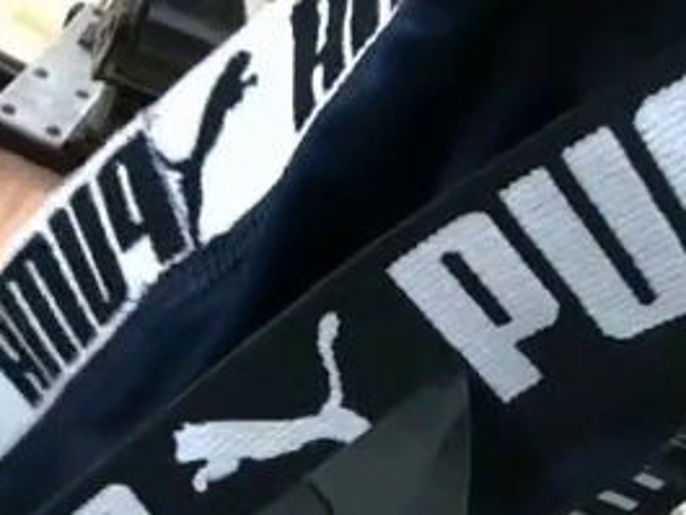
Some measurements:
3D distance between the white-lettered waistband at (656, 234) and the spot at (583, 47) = 0.9 inches
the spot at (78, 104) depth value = 26.2 inches
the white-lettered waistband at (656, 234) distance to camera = 3.6 inches
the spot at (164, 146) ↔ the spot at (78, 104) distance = 22.1 inches
